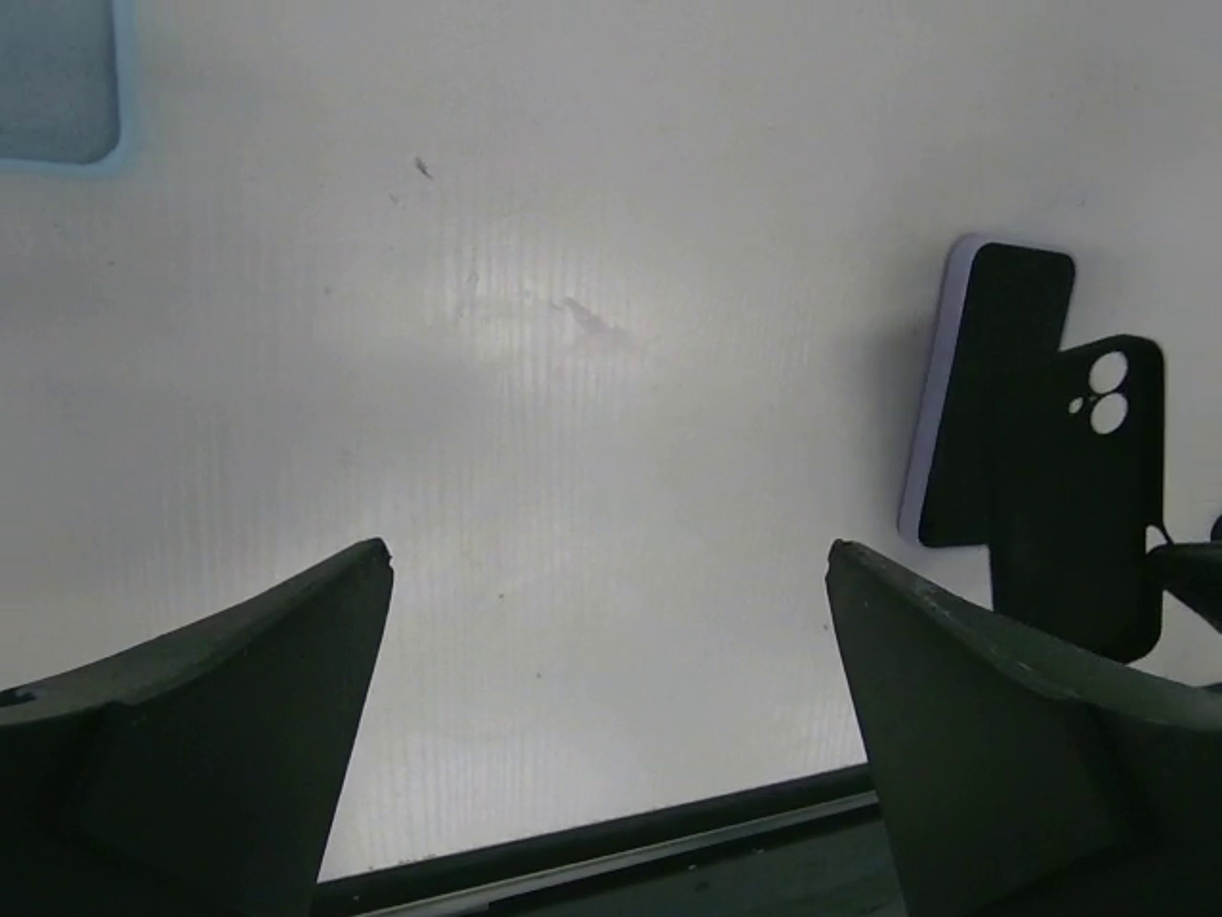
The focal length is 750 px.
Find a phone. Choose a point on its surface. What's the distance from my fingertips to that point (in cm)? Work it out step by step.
Where the fingertips would meet: pixel (608, 556), depth ≈ 14.9 cm
Phone: pixel (1003, 310), depth ≈ 34.2 cm
Ahead = object depth - fingertip depth = 34.2 - 14.9 = 19.3 cm
Right of the fingertips ≈ 18.0 cm
Down from the fingertips ≈ -9.1 cm
Straight-line distance = √(ahead² + right² + down²) = √(19.3² + 18.0² + (-9.1)²) = 27.9 cm
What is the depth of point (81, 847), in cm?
6.5
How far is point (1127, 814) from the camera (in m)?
0.063
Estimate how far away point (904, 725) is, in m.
0.111
